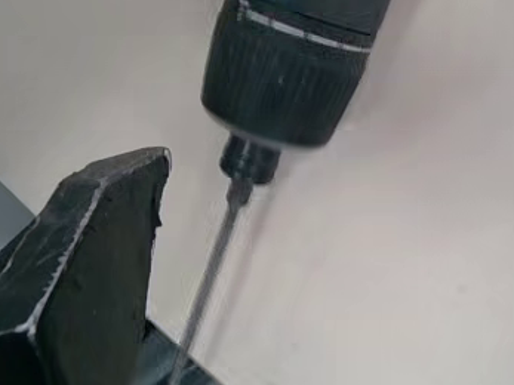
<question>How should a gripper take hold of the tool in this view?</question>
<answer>Grip it by its thick body and keep clear of the thin metal shaft, which could spin.</answer>
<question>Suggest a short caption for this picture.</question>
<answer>Close-up of a dark tool with a thin shaft</answer>
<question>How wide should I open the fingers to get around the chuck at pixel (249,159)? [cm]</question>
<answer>1.4 centimeters.</answer>
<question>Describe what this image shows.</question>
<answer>A dark, ribbed tool with a long thin metal shaft is seen close up against a pale surface, with a worn black gripper finger at the left.</answer>
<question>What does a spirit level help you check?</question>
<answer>Whether a surface is level or plumb</answer>
